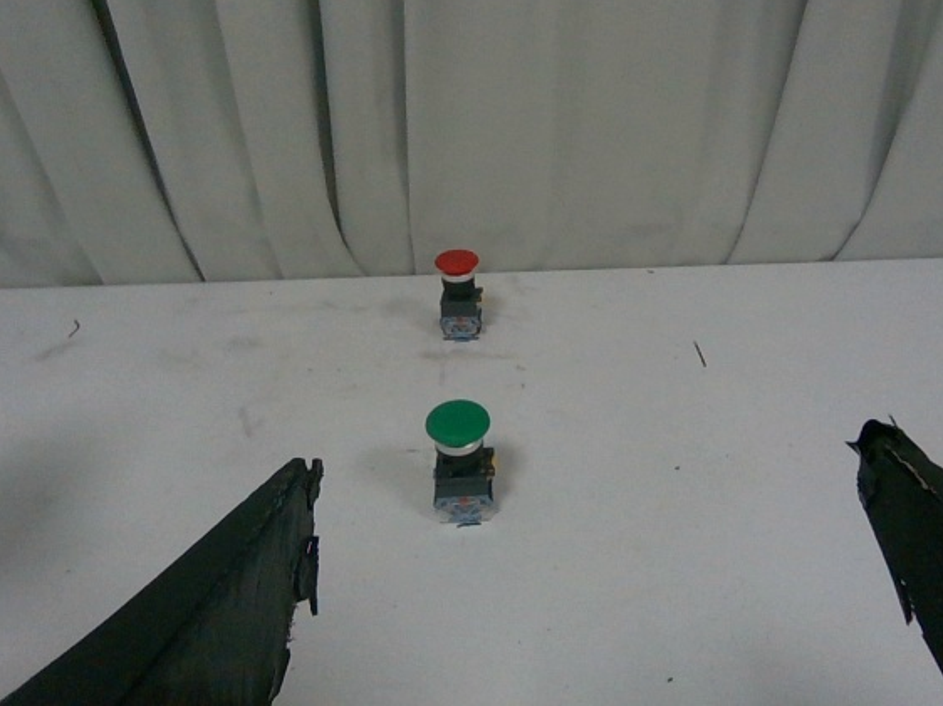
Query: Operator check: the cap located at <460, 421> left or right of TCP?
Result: My answer: left.
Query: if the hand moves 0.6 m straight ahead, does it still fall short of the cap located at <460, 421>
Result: nope
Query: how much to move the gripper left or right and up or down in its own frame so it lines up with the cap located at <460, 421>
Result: The gripper should go 0.037 m left and 0.191 m down.
